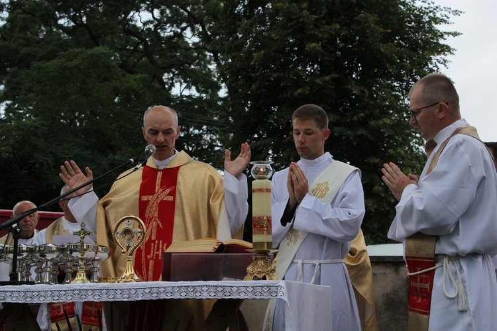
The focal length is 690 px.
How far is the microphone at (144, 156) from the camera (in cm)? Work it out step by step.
Edge pixels: (130, 172), (155, 148)
True size across the line of sight ≈ 21.3 cm
Size in pixels = √((155 - 130)² + (172 - 148)²) = 35 px
Depth = focal length × true size / size in pixels = 690 × 21.3 / 35 = 419.9 cm
